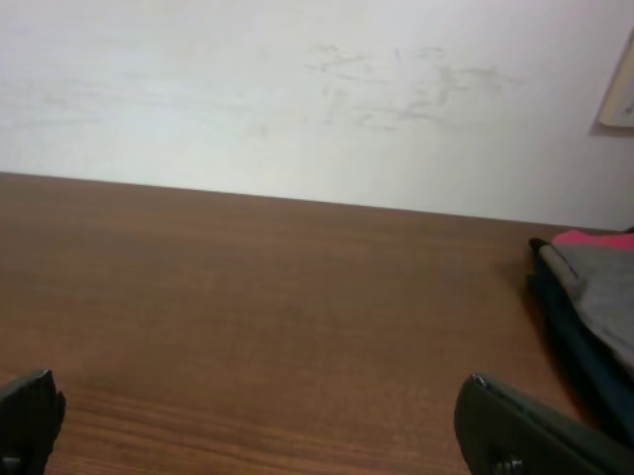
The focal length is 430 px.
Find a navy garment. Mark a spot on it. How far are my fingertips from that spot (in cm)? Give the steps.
Where the fingertips would meet: at (256, 393), depth ≈ 9.5 cm
Navy garment: at (624, 409), depth ≈ 28.9 cm
Ahead = object depth - fingertip depth = 28.9 - 9.5 = 19.4 cm
Right of the fingertips ≈ 25.0 cm
Down from the fingertips ≈ 8.4 cm
Straight-line distance = √(ahead² + right² + down²) = √(19.4² + 25.0² + 8.4²) = 32.7 cm
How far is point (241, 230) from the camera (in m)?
0.539
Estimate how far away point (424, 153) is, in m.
0.576
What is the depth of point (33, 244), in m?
0.490
